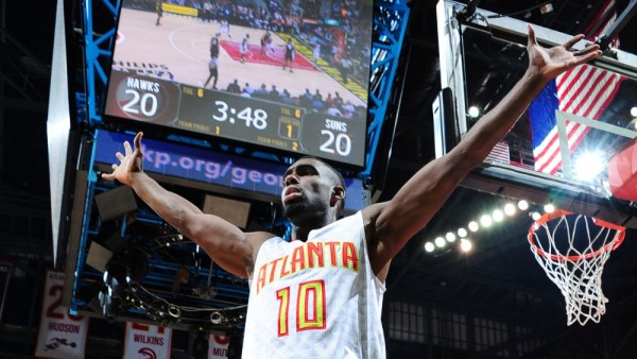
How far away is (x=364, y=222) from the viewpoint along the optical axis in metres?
2.68

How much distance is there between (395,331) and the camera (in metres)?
16.4

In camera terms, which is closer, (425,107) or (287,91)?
(287,91)

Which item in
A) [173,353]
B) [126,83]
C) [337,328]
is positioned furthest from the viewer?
[173,353]

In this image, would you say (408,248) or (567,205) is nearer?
(567,205)

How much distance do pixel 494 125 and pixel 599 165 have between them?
13.4ft

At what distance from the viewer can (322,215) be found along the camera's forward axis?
9.34ft

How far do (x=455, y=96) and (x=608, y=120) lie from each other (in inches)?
65.1

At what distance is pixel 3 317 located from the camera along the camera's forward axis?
49.7ft

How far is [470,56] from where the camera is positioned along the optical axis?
10.5 meters

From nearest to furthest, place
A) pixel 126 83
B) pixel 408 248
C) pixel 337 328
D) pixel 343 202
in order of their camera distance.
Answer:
pixel 337 328 → pixel 343 202 → pixel 126 83 → pixel 408 248

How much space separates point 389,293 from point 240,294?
7.12 m

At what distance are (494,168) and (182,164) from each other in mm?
3101

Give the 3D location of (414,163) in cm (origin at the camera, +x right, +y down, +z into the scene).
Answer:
(165, -28, 1299)

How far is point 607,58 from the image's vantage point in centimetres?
635

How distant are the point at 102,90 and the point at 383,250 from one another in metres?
5.71

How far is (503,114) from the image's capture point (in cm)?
258

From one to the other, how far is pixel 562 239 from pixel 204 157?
8958mm

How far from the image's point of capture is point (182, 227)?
3.10m

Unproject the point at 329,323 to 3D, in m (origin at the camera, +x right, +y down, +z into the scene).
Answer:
(0.04, 0.46, 2.41)

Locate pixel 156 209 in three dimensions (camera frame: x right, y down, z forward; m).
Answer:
(-0.68, 0.13, 3.20)

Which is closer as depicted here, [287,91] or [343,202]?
[343,202]

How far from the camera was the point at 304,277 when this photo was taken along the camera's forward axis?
8.30ft
